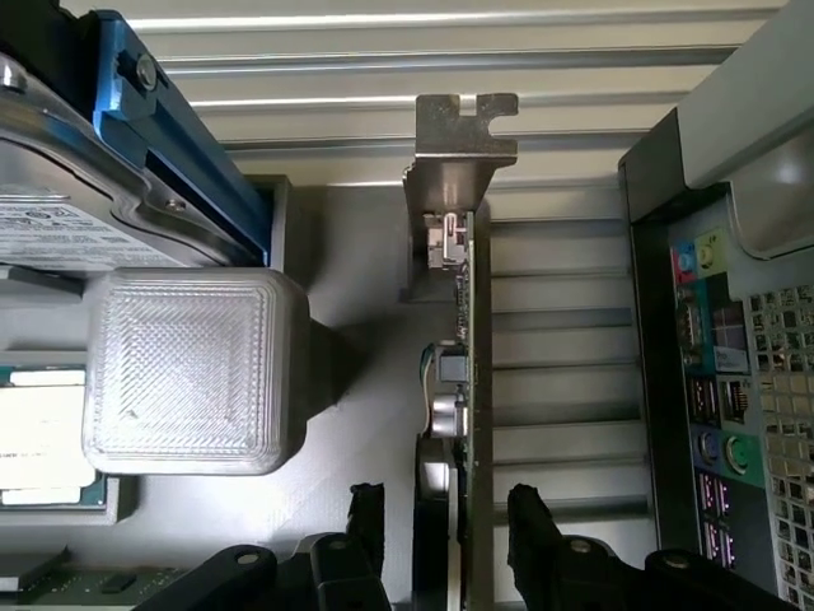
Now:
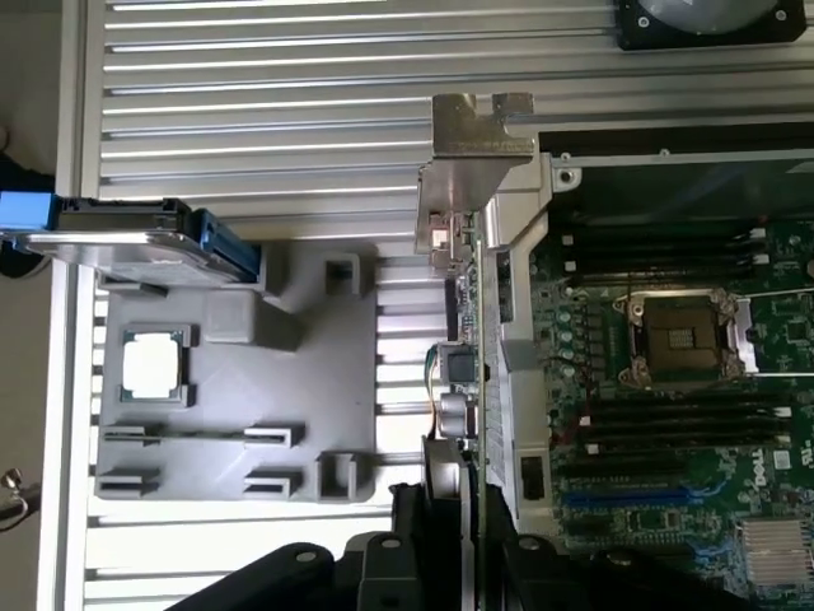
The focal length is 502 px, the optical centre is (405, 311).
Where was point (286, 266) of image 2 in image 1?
[320, 238]
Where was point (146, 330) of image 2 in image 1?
[40, 363]
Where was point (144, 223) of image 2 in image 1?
out of view
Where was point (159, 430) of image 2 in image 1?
[62, 567]
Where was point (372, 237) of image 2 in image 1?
hidden
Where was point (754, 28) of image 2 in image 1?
out of view
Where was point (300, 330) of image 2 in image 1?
[347, 362]
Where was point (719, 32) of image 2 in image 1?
out of view
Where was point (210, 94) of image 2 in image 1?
out of view
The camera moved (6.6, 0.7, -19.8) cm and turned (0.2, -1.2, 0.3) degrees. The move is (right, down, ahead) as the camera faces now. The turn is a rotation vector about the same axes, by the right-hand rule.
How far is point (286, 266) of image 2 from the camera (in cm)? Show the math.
Match in image 1: (320, 238)
Lens distortion: small
Corrected for the turn = (320, 238) rotated by (-0.2, 1.2, -0.3) degrees = (330, 240)
Parallax in x = 330 − 286 = 44 px
Pixels from centre = 330 − 405 = -75 px
Depth = (focal length × move right − pixels from centre × move ahead) ÷ parallax = (502 × 6.6 − (-75) × (-19.8)) ÷ 44 = (3313.2 − 1485) ÷ 44 = 1828.2 ÷ 44 = 41.6 cm
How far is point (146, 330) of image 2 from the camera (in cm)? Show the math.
Match in image 1: (40, 363)
Lens distortion: small
Corrected for the turn = (40, 363) rotated by (-0.2, 1.2, -0.3) degrees = (56, 366)
Parallax in x = 56 − 146 = -90 px
Pixels from centre = 56 − 405 = -349 px
Depth = (focal length × move right − pixels from centre × move ahead) ÷ parallax = (502 × 6.6 − (-349) × (-19.8)) ÷ (-90) = (3313.2 − 6910.2) ÷ (-90) = -3597 ÷ (-90) = 40.0 cm
